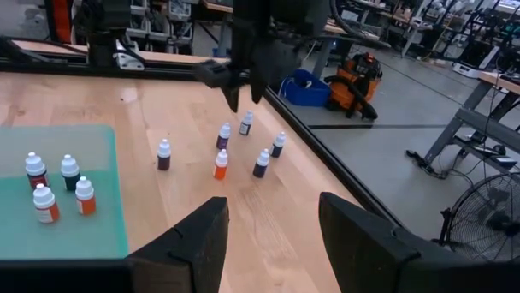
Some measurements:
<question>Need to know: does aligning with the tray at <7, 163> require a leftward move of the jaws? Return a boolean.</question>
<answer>true</answer>
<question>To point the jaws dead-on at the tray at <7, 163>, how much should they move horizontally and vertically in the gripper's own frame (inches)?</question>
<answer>left: 11.7in; down: 2.6in</answer>
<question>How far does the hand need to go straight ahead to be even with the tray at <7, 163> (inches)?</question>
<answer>8.0in</answer>
